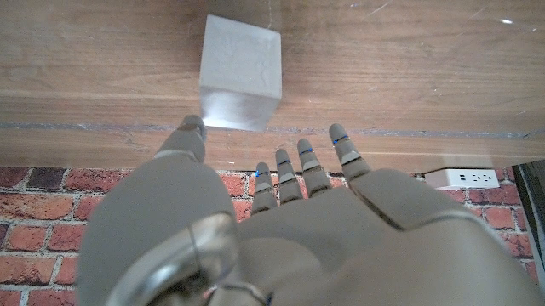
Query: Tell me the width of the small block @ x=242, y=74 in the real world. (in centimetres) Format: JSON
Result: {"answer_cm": 5.2}
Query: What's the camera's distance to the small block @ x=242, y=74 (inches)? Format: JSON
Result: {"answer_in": 4.8}
